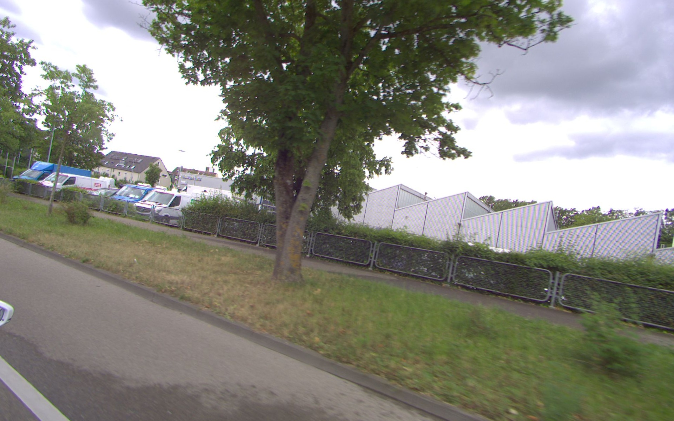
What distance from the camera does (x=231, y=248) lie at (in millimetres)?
10378

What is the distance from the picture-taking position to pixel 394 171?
13.4 metres

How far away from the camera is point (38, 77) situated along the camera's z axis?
37.2 feet

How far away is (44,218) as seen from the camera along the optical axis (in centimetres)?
1147

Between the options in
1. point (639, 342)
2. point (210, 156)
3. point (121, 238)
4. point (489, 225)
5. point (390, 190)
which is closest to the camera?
point (639, 342)

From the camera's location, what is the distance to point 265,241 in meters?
13.7

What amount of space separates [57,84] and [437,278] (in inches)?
547

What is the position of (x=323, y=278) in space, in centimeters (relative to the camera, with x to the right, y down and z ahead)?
(-31, 118, 728)

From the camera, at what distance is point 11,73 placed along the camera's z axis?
21407 mm

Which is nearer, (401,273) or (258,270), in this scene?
(258,270)

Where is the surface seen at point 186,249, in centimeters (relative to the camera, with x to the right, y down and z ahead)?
(-377, 71, 859)

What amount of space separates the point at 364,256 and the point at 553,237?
34.2m

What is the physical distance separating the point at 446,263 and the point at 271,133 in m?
6.35

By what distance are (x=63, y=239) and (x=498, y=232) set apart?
4081cm

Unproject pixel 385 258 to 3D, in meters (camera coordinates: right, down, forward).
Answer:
(1.58, 1.22, 11.53)

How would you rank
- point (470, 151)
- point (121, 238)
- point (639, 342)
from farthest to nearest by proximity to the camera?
point (121, 238)
point (470, 151)
point (639, 342)

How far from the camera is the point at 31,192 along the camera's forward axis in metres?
25.5

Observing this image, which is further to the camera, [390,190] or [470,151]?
[390,190]

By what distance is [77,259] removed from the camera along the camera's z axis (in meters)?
6.69

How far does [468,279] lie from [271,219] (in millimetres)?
7706

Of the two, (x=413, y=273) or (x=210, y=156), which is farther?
(x=210, y=156)

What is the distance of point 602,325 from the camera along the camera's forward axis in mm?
3906

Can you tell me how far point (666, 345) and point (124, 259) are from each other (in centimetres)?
1015
